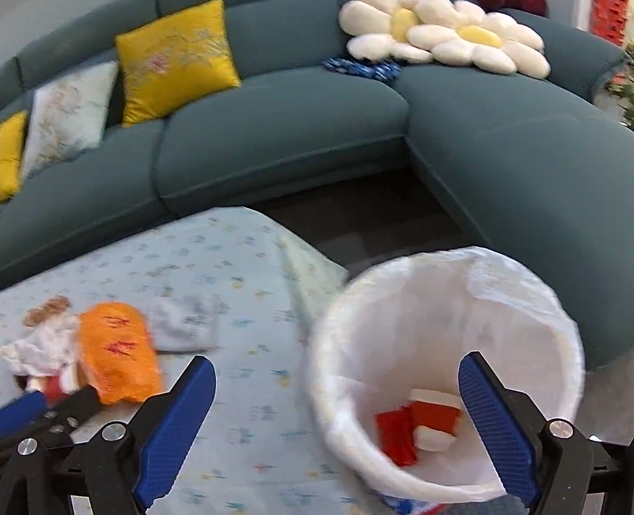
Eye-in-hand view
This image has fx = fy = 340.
- Point (303, 113) is how far from the camera, in cm?
- 84.6 cm.
- depth from camera for point (598, 74)
(in cm)
- 81.3 cm.
- Judging by depth only, is point (534, 372) nearer to the viewer than point (404, 58)?
- Yes.
- Who is nearer to the camera, point (624, 240) or point (103, 56)?
- Point (624, 240).
- distance camera point (335, 44)
(in cm)
- 114.2 cm.
- How far off is point (303, 113) from point (624, 240), in cm?
- 78.6 cm.
- Can you estimate how far point (404, 58) is from point (335, 44), in cm?
- 27.9 cm.
